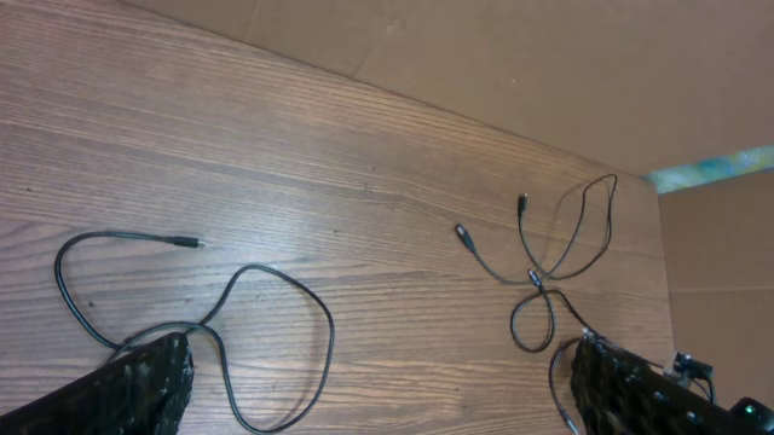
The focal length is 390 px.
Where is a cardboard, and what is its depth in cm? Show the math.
Location: (716, 215)
Opposite edges: (716, 183), (716, 386)
Apparent size = 386 − 183 = 203 px
True size ≈ 39.2 cm
Distance from the camera = focal length × true size ÷ apparent size = 390 × 39.2 ÷ 203 = 75.3 cm
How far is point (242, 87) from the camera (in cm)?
47.9
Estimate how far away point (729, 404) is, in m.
0.705
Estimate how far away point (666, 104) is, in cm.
57.3
